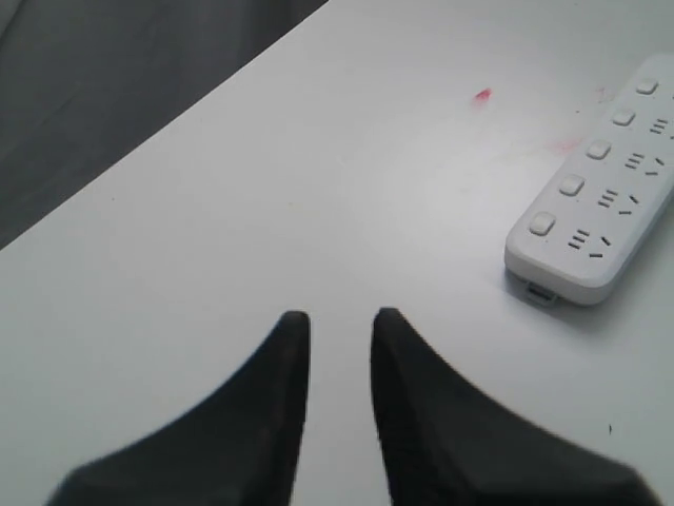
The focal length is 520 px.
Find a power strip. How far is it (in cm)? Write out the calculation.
Pixel: (595, 211)
Edges: (573, 150), (660, 213)
Size in pixels = √((660 − 573)² + (213 − 150)²) = 107 px
Actual size ≈ 7.6 cm
Distance = focal length × actual size / size in pixels = 520 × 7.6 / 107 = 36.9 cm
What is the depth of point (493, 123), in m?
0.495
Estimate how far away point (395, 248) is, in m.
0.425
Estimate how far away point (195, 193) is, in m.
0.530
